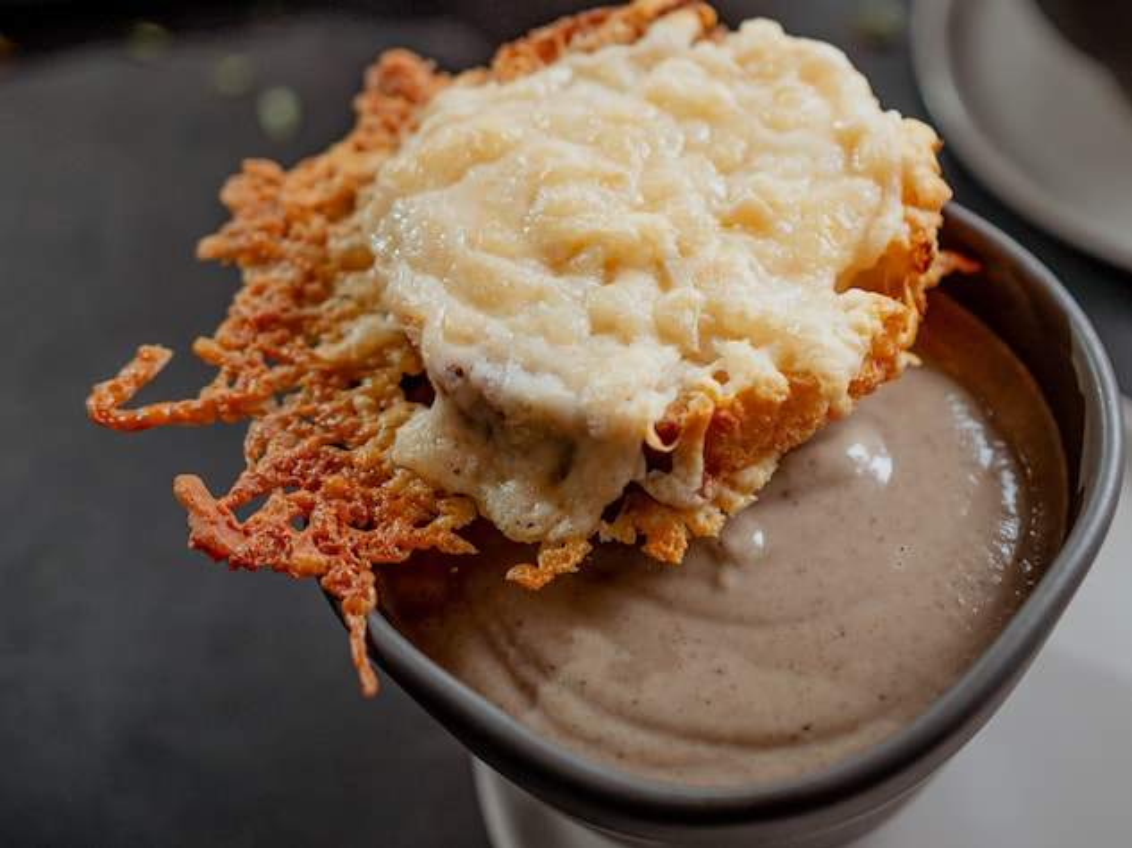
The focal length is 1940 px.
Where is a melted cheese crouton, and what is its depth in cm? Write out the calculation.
Position in the image: (651, 276)
Edge pixels: (394, 448), (909, 120)
Size in the image = sqrt((909 - 394)**2 + (448 - 120)**2) = 611 px
Real size ~ 8.0 cm
Distance = focal length * real size / size in the image = 1940 * 8.0 / 611 = 25.4 cm
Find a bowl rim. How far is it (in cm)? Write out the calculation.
Position in the image: (873, 761)
Edge pixels: (535, 793), (1120, 482)
Size in the image = sqrt((1120 - 535)**2 + (793 - 482)**2) = 663 px
Real size ~ 8.0 cm
Distance = focal length * real size / size in the image = 1940 * 8.0 / 663 = 23.4 cm
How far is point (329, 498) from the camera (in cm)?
25.4
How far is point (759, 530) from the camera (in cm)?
26.3
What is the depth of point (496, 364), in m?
0.25
